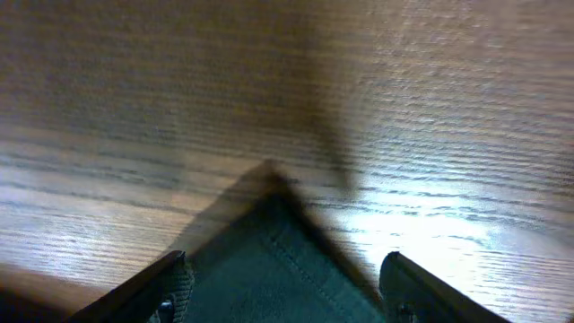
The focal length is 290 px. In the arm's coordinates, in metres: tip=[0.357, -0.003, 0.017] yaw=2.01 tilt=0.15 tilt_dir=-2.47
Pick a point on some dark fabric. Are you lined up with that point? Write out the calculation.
Dark fabric: at (270, 279)
Going straight down, the gripper lands at: (286, 230)
Gap right in the image ≈ -0.007 m
Gap up in the image ≈ -0.023 m
Image right, in the arm's axes = (cos(yaw), sin(yaw)) = (cos(2.01), sin(2.01)) = (-0.425, 0.905)
Image up, in the arm's axes = (-sin(yaw), cos(yaw)) = (-0.905, -0.425)
Move = gap right * image right + gap up * image up = -0.007 * (-0.425, 0.905) + (-0.023) * (-0.905, -0.425) = (0.024, 0.003) m
Target = tip + move = (0.357, -0.003) + (0.024, 0.003) = (0.381, 0.000) m
Length of the move = sqrt(0.024^2 + 0.003^2) = 0.024 m
Lined up (within 0.02 m)? 0.024 >= 0.02, so no
